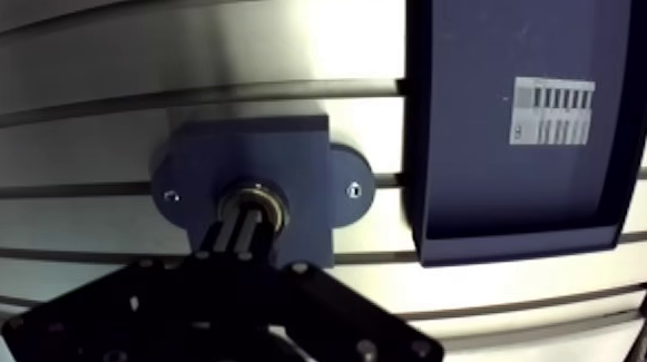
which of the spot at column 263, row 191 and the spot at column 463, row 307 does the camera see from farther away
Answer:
the spot at column 463, row 307
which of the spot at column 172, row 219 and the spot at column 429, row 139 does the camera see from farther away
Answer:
the spot at column 172, row 219
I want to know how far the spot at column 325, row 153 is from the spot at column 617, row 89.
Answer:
16.5 centimetres
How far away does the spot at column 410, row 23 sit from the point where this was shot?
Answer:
18.8 centimetres
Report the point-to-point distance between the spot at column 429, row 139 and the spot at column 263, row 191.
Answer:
7.7 centimetres
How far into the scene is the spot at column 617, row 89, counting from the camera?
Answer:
19.1 centimetres
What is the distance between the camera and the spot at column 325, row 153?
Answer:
19.1 centimetres
